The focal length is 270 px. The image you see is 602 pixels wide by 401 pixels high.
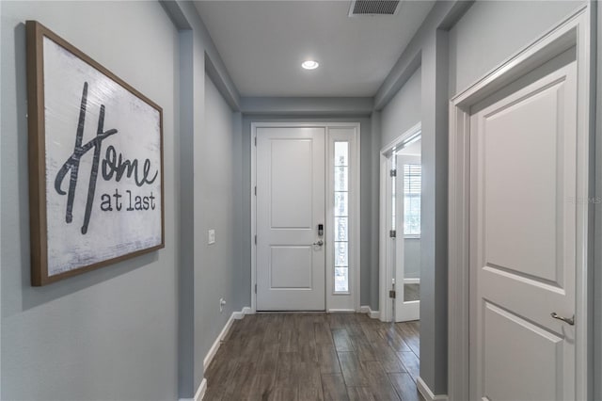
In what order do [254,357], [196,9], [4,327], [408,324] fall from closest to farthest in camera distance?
[4,327]
[196,9]
[254,357]
[408,324]

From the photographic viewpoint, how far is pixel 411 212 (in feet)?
13.4

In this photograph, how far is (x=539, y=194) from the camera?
1213mm

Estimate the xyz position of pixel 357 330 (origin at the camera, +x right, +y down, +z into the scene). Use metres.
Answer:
(0.63, 1.44, 3.01)

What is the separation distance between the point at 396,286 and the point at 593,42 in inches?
110

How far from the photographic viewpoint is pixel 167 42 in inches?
64.4

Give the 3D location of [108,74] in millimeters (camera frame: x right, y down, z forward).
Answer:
(-758, -495, 1074)

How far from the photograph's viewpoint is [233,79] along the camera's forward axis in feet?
9.46

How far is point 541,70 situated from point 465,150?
0.56 m

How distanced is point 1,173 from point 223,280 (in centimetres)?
238

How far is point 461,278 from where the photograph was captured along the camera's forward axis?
171 centimetres

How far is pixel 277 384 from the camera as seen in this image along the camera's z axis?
2090mm

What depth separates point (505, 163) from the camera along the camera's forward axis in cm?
141

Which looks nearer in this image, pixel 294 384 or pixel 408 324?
pixel 294 384

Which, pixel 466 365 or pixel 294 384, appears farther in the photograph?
pixel 294 384

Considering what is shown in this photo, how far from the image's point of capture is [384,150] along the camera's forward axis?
10.6 ft

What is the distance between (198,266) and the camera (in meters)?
1.89

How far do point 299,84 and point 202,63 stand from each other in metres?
1.24

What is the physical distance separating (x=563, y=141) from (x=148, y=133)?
1.84 metres

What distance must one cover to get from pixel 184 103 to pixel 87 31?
2.56 ft

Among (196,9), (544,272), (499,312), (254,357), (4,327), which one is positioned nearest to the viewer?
(4,327)

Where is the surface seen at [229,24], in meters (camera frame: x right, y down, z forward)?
(-0.52, -1.28, 1.99)

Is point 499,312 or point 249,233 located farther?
point 249,233
